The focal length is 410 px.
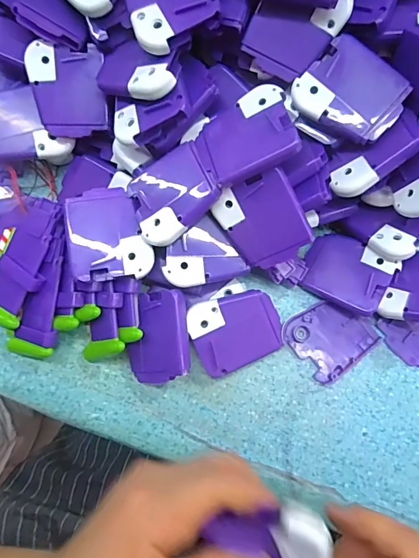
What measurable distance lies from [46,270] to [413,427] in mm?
278

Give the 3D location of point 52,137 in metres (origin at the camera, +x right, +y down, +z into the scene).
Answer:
(-0.111, -0.102, 0.295)

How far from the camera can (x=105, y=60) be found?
275 mm

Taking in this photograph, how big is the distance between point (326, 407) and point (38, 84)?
298 millimetres

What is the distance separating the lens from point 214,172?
0.25 m

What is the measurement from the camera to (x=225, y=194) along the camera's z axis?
10.26 inches

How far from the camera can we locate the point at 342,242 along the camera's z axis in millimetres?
299

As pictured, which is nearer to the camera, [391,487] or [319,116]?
[319,116]

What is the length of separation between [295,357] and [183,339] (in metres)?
0.08

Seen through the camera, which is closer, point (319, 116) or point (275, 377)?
point (319, 116)

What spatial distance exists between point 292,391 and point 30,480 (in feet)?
0.83

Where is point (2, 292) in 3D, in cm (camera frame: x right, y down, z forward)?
(-14.1, 0.8, 29.5)

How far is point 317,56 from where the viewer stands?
0.799ft

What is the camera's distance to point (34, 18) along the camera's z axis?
25.7 cm

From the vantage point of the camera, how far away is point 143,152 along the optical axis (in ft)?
0.94

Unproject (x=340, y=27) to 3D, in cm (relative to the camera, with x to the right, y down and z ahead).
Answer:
(8.0, -15.3, 23.6)

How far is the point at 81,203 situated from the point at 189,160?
0.254ft

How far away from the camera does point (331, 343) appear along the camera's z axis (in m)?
0.30

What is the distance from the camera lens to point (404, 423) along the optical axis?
292 mm

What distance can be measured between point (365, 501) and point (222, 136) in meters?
0.26
